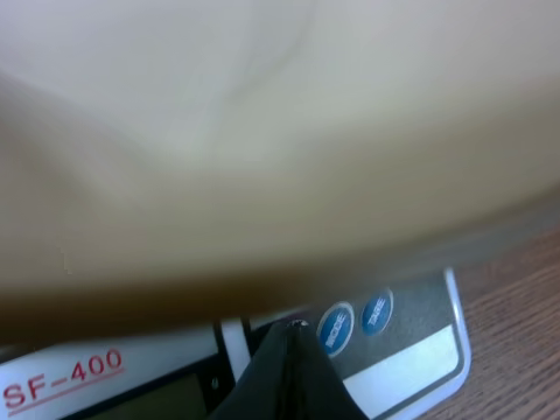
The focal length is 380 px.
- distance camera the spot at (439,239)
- 0.150 m.
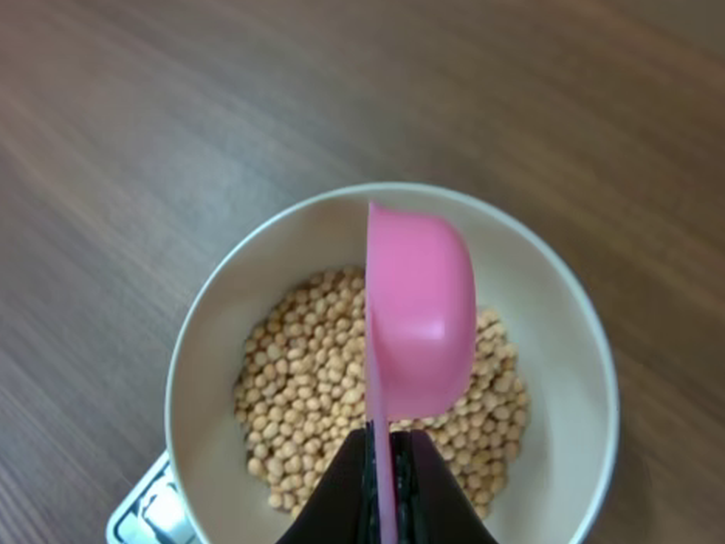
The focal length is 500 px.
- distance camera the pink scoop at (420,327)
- 0.140 m.
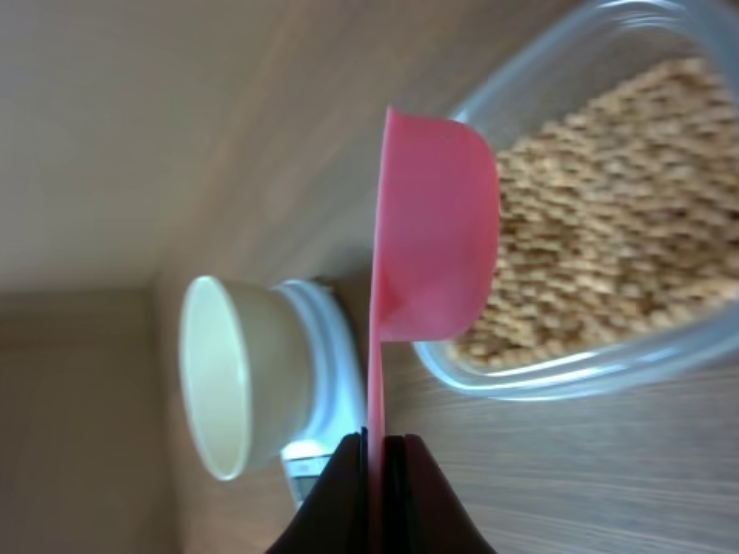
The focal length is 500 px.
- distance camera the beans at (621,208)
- 0.186 m.
